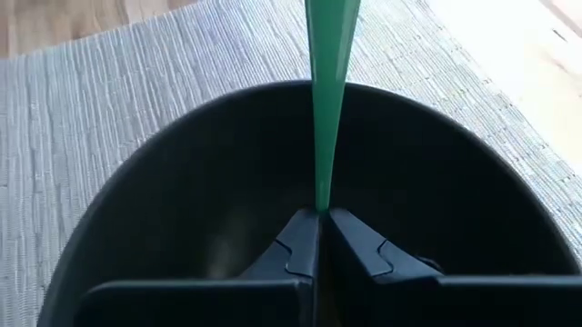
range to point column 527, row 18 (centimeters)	23
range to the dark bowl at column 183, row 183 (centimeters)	12
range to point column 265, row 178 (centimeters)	14
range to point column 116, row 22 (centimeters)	23
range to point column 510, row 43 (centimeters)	22
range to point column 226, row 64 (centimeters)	21
